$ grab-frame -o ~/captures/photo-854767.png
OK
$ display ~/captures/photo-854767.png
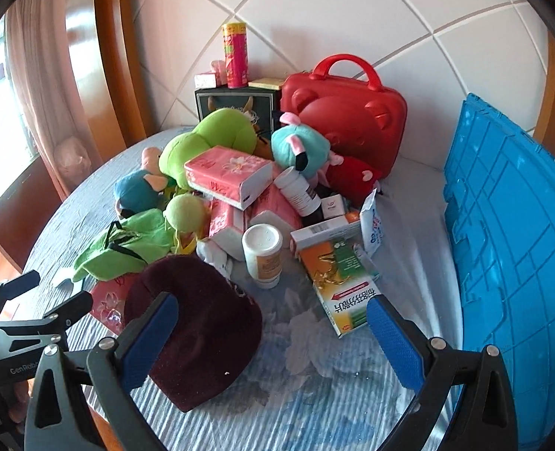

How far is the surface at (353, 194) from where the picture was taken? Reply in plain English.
Measured from the camera, the surface at (353, 194) is 42.8 cm away.
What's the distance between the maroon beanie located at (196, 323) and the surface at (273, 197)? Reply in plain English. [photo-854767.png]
Taking depth into account, the maroon beanie located at (196, 323) and the surface at (273, 197) are 22.3 cm apart.
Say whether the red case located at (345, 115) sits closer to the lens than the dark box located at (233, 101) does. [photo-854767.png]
Yep
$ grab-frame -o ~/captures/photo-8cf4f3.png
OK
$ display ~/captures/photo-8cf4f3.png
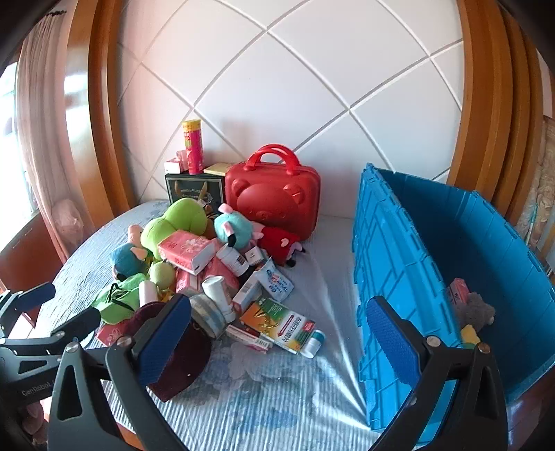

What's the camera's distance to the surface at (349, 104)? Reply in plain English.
Relative to the camera, the surface at (349, 104) sits at a depth of 60.8 cm.
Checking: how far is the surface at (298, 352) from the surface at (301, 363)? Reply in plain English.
The distance separating the surface at (298, 352) and the surface at (301, 363) is roughly 3.2 cm.
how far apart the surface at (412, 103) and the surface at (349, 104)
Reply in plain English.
The real-world distance between the surface at (412, 103) and the surface at (349, 104) is approximately 24.1 cm.
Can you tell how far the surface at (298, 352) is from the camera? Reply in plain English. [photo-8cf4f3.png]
The surface at (298, 352) is at a depth of 38.3 cm.
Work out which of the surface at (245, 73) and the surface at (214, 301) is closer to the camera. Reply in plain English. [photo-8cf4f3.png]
Between the surface at (245, 73) and the surface at (214, 301), the one that comes first in depth is the surface at (214, 301).
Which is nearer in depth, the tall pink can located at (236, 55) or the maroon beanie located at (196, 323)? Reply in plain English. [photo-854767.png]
When the tall pink can located at (236, 55) and the maroon beanie located at (196, 323) are compared by distance to the camera, the closer is the maroon beanie.
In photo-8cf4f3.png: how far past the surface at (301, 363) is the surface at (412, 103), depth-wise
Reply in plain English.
The surface at (412, 103) is more remote from the camera than the surface at (301, 363) by 15.0 cm.
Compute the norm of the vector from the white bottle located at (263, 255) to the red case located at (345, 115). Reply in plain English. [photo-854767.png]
The Euclidean distance from the white bottle located at (263, 255) to the red case located at (345, 115) measures 35.0 cm.
